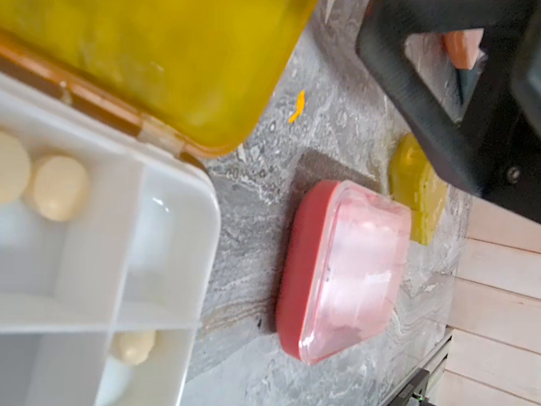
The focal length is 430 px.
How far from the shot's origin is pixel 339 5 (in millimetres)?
170

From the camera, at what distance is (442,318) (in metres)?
0.570

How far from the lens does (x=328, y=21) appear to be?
6.51 inches

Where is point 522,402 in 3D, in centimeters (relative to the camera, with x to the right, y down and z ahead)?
(39.7, 29.6, 66.4)

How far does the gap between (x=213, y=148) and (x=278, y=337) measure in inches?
3.55

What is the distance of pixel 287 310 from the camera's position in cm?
15.7

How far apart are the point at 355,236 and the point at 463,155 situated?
4.8 cm

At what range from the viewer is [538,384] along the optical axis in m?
0.656

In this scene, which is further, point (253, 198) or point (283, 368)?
point (283, 368)

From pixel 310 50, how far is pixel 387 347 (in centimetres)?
25.6

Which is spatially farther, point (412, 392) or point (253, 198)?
point (412, 392)

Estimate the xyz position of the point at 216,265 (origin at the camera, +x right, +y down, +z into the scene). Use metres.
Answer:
(-0.017, 0.019, 0.132)

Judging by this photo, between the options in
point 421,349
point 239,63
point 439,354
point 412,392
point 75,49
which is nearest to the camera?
point 75,49

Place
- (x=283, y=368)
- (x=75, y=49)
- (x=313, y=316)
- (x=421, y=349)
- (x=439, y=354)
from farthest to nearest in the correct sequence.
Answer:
(x=439, y=354), (x=421, y=349), (x=283, y=368), (x=313, y=316), (x=75, y=49)

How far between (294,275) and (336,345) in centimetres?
4.1

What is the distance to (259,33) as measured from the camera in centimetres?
12.9

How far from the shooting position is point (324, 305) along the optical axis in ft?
0.520

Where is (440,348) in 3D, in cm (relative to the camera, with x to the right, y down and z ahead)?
(24.8, 20.1, 61.8)

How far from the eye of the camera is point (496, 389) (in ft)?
2.238

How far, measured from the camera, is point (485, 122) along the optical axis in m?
0.149

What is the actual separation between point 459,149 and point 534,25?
0.074 metres

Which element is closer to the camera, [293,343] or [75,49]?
[75,49]
